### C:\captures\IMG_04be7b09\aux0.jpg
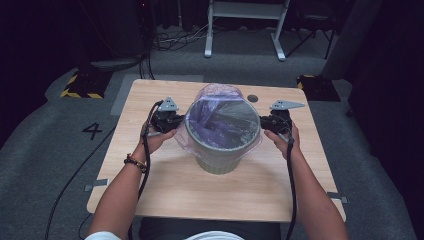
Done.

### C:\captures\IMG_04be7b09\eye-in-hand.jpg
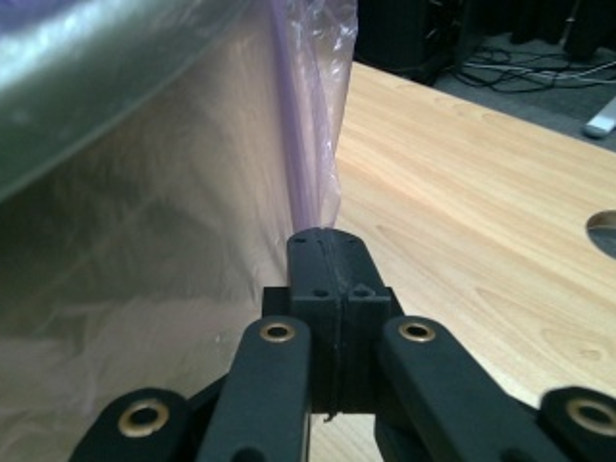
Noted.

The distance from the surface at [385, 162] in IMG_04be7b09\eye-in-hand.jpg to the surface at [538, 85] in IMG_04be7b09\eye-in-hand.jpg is 1574 mm.
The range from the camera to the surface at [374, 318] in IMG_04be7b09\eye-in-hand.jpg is 80 mm.
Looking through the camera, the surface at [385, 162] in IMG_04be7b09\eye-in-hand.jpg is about 340 mm away.
